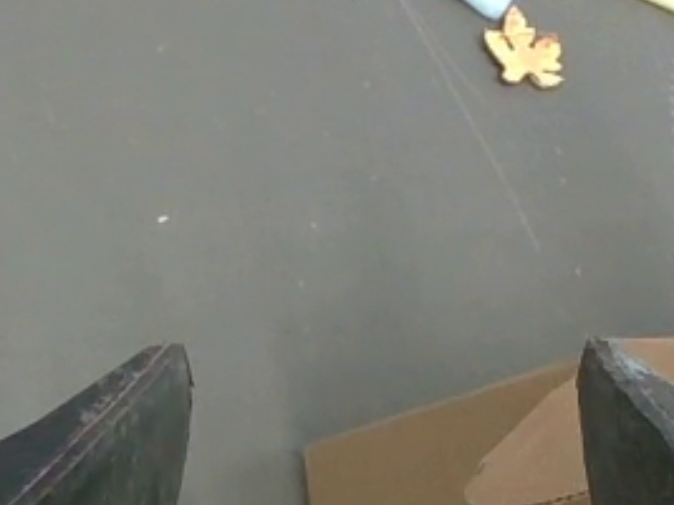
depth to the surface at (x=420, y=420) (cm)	29.1
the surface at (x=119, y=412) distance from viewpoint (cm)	11.5
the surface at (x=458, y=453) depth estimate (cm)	27.1
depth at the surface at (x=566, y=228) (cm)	46.6
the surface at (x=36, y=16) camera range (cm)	40.0
